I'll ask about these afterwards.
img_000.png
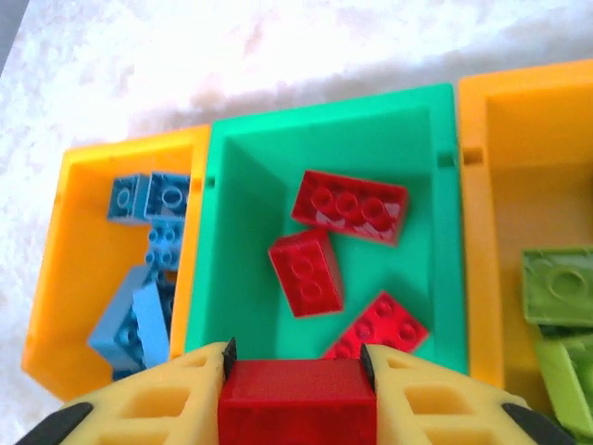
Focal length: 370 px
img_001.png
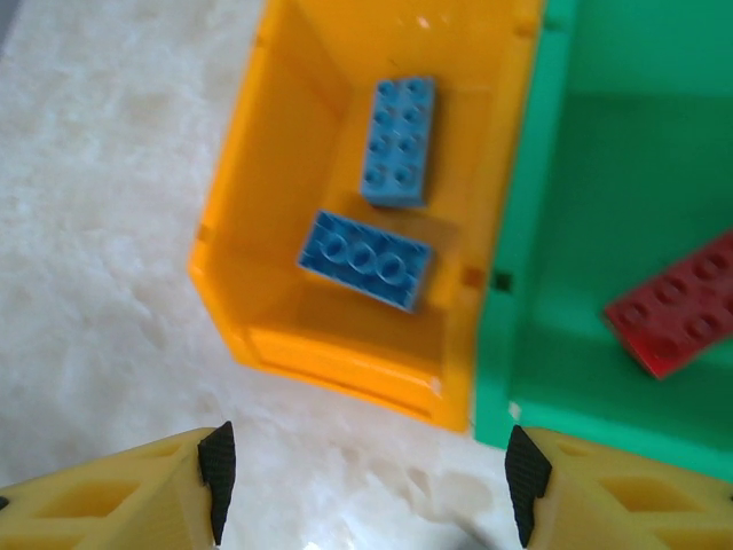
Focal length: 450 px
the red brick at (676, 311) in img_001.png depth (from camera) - 0.17 meters
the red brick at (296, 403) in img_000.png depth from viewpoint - 0.07 meters
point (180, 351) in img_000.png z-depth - 0.17 meters
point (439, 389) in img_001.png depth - 0.17 meters
